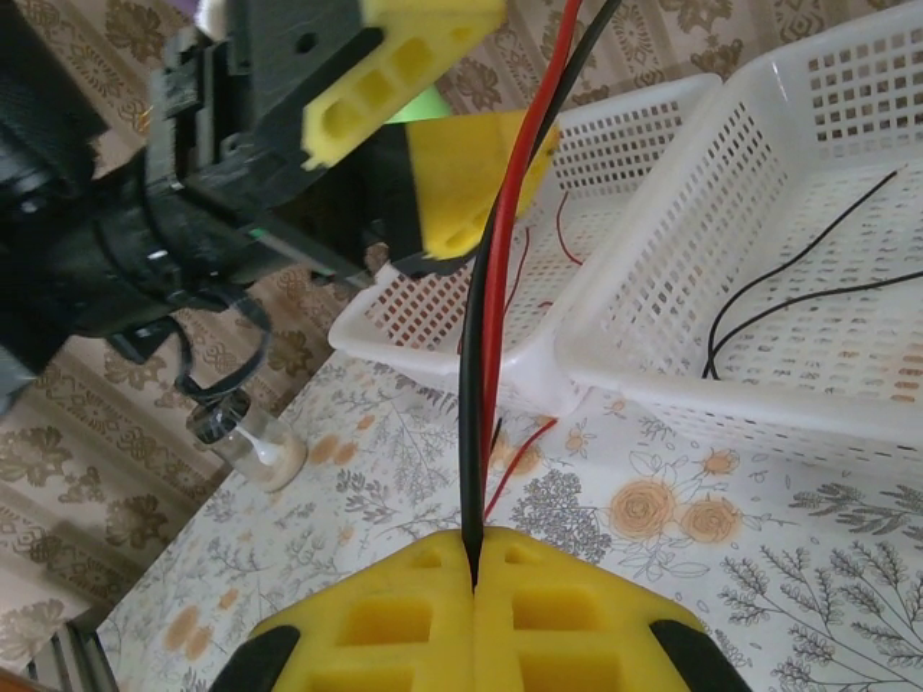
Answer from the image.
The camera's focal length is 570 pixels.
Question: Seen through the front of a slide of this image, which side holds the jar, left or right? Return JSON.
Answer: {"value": "left"}

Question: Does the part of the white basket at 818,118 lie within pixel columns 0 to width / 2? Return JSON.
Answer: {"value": "no"}

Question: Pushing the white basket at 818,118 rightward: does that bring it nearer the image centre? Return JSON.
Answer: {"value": "no"}

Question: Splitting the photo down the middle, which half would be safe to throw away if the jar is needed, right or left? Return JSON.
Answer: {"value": "right"}

